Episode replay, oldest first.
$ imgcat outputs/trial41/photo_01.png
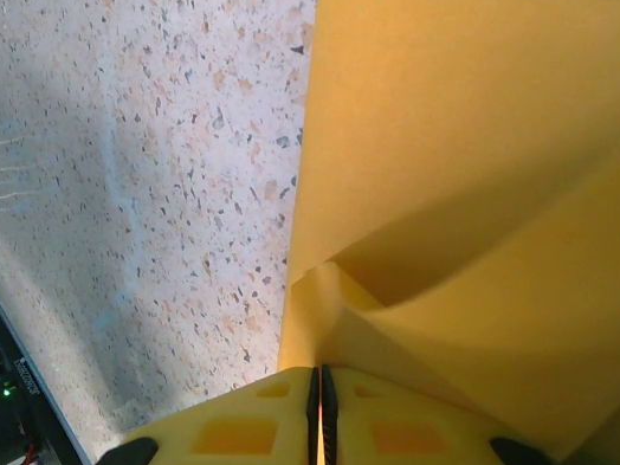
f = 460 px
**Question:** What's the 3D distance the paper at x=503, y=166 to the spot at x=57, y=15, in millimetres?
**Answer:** That's roughly 158 millimeters.

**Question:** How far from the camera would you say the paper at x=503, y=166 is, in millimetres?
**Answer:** It's about 57 millimeters away.

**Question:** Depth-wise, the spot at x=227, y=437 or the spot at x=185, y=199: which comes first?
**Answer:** The spot at x=227, y=437 is closer to the camera.

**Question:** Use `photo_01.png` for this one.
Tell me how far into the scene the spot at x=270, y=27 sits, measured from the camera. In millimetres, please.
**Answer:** It's about 82 millimeters away.

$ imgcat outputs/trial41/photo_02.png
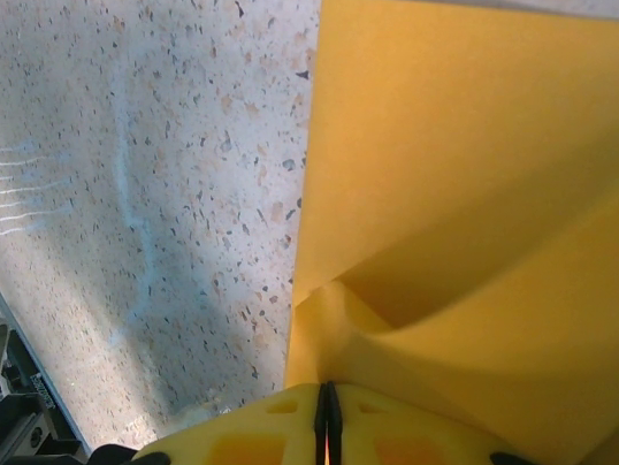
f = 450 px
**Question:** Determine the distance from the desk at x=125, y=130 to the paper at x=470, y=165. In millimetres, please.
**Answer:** They're about 114 millimeters apart.

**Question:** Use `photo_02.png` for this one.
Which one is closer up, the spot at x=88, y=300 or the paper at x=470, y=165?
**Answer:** Closer: the paper at x=470, y=165

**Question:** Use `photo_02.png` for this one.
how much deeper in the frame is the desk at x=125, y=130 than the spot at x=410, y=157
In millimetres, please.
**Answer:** The gap is 74 millimeters.

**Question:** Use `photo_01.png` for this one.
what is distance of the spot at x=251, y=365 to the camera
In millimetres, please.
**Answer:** The camera is 118 millimeters from the spot at x=251, y=365.

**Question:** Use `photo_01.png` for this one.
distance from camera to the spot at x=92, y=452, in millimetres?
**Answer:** Looks like 284 millimeters.

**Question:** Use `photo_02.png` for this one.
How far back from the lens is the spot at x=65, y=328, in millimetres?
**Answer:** Its depth is about 271 millimeters.

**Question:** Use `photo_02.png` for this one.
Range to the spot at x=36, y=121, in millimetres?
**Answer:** The spot at x=36, y=121 sits about 211 millimeters away.

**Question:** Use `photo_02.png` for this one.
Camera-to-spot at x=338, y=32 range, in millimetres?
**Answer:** The depth is 71 millimeters.

